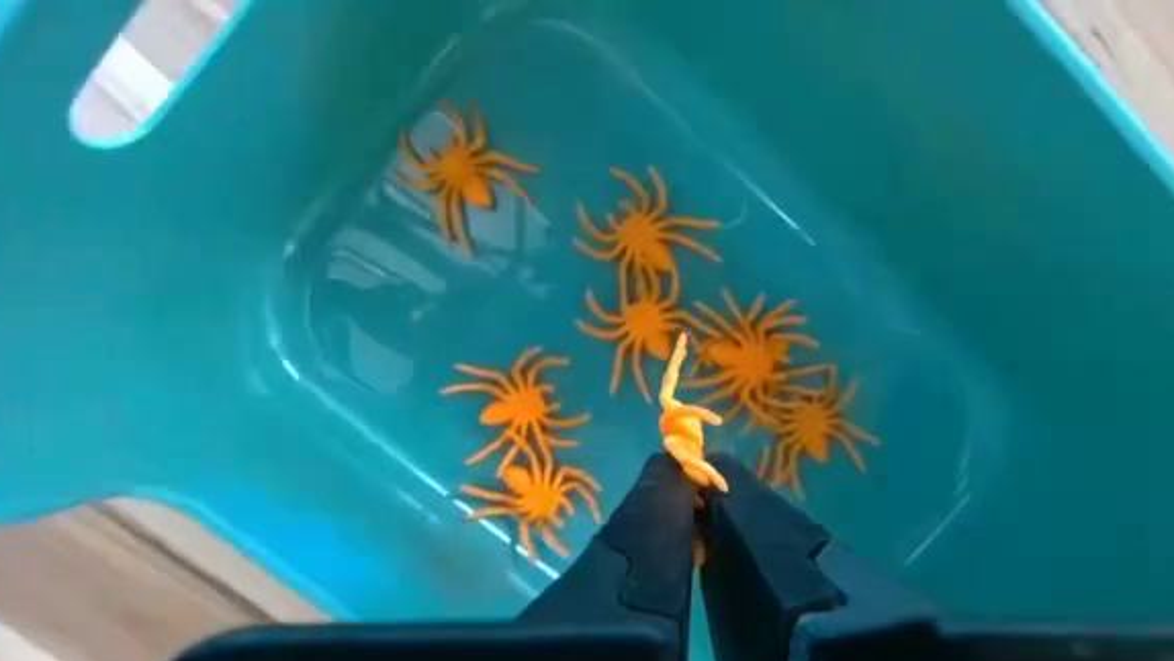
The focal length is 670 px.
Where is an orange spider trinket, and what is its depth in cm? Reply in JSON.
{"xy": [745, 346], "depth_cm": 16.5}
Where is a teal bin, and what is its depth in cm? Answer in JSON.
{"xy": [232, 307], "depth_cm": 14.2}
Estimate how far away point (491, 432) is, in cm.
16.3
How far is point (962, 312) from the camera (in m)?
0.161
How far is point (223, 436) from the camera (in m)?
0.142
